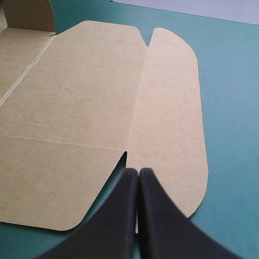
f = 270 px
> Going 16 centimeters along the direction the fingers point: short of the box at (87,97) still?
Yes.
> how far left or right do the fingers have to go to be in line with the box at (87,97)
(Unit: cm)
7.4 centimeters to the left.
